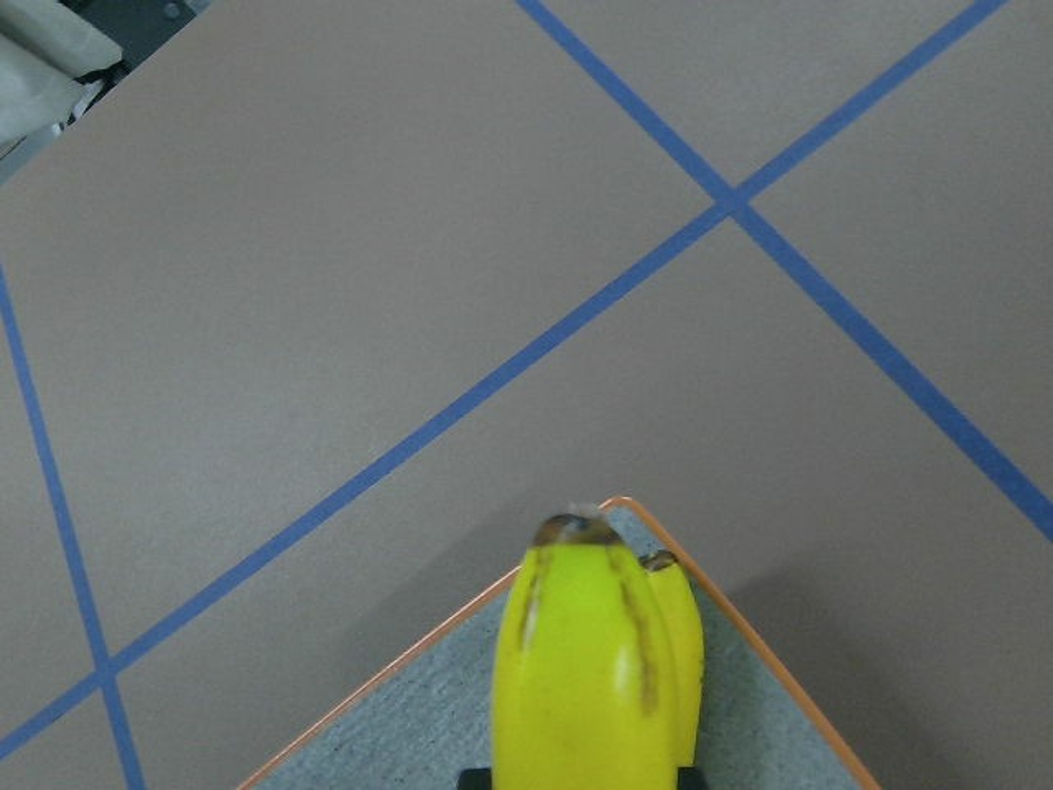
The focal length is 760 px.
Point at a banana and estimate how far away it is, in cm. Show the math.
Pixel: (583, 716)
Endpoints: (497, 652), (670, 652)
Apparent span = 670 − 497 = 173 px
Real span ≈ 3.7 cm
Distance = focal length × real span ÷ apparent span = 760 × 3.7 ÷ 173 = 16.3 cm
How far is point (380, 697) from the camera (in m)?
0.272
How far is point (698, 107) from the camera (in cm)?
36.6
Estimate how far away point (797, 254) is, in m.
0.326
